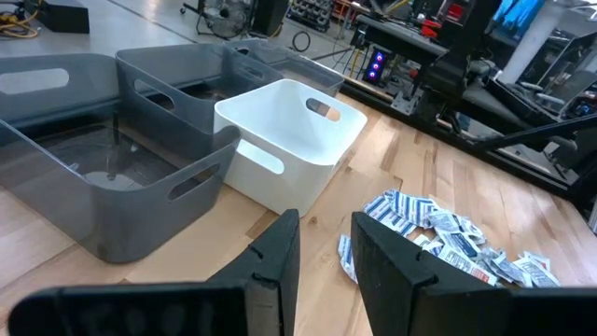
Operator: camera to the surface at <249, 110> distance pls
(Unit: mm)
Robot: 377
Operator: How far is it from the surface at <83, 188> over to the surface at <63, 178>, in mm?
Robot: 21
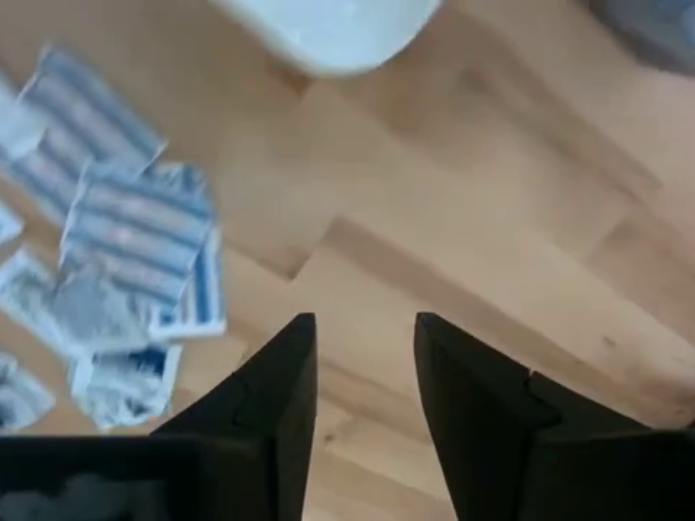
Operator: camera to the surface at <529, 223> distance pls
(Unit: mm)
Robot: 246
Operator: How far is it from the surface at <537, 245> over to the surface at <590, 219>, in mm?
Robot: 29
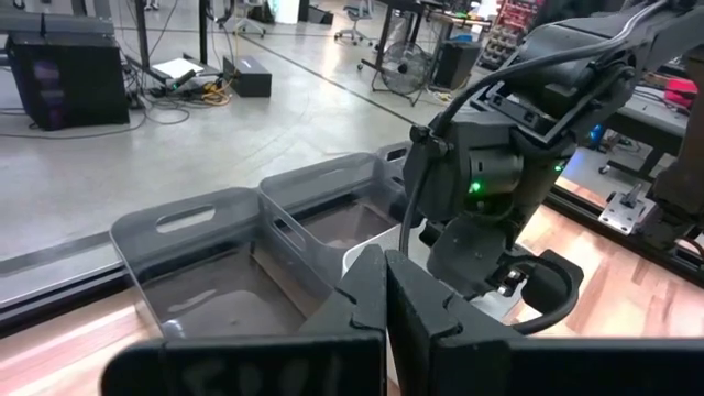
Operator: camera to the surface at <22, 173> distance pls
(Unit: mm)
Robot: 1649
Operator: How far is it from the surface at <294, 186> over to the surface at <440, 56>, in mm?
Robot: 3840
